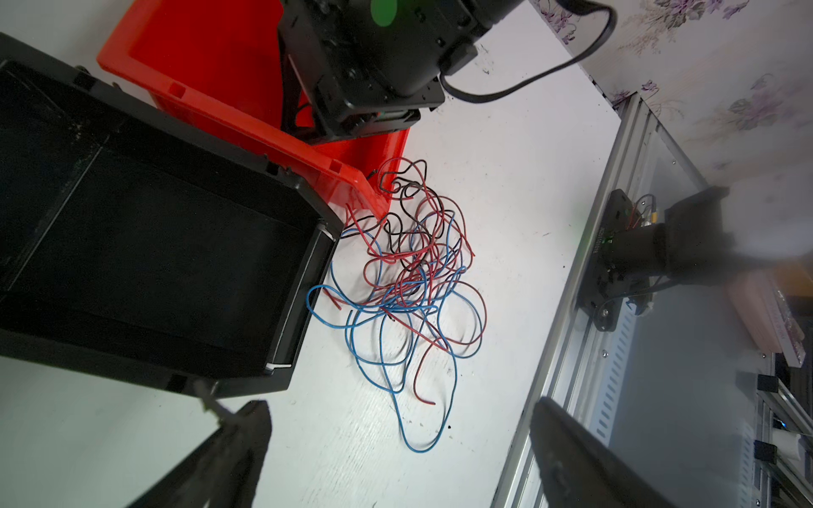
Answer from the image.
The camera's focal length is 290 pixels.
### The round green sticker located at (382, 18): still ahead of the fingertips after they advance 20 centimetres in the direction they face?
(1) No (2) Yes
(1)

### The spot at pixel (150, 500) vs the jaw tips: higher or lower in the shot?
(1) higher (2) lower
(2)

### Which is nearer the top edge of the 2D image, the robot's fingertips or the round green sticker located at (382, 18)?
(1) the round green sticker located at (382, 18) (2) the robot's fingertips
(1)

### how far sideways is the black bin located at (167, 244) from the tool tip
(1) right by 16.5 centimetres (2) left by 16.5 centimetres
(2)

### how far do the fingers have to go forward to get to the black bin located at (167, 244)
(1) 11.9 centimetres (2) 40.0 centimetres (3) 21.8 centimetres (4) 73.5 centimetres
(1)

